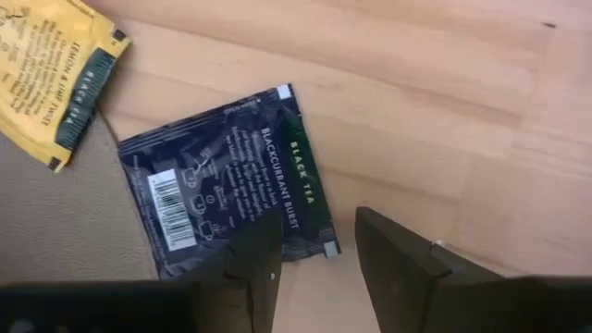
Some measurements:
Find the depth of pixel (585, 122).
Roughly 9.9 centimeters from the viewpoint.
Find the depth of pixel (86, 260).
Roughly 13.5 centimeters from the viewpoint.
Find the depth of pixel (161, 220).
Roughly 12.3 centimeters from the viewpoint.
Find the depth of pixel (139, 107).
Roughly 12.3 centimeters from the viewpoint.
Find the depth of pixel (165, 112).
Roughly 12.2 centimeters from the viewpoint.
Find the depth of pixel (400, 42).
Roughly 10.5 centimeters from the viewpoint.
